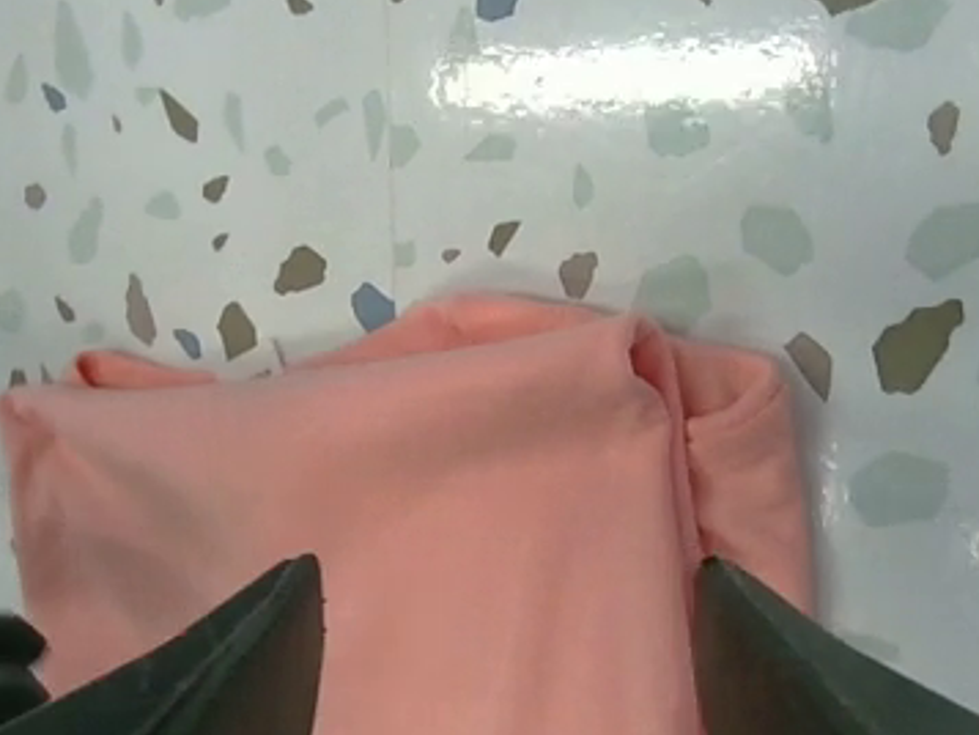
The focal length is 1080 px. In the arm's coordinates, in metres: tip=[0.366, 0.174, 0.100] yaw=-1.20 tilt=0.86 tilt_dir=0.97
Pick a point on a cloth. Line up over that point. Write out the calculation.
Cloth: at (508, 478)
Where the gripper would land: (726, 480)
Gap right in the picture ≈ -0.046 m
Gap up in the picture ≈ -0.003 m
Picture right, in the arm's axes = (cos(yaw), sin(yaw)) = (cos(-1.20), sin(-1.20)) = (0.362, -0.932)
Picture up, in the arm's axes = (-sin(yaw), cos(yaw)) = (0.932, 0.362)
Move = gap right · picture right + gap up · picture up = -0.046 · (0.362, -0.932) + (-0.003) · (0.932, 0.362) = (-0.019, 0.042) m
Target = tip + move = (0.366, 0.174) + (-0.019, 0.042) = (0.347, 0.216) m
Distance to move = √((-0.019)² + 0.042²) = 0.046 m
Already lined up (within 0.02 m)? 0.046 ≥ 0.02, so no
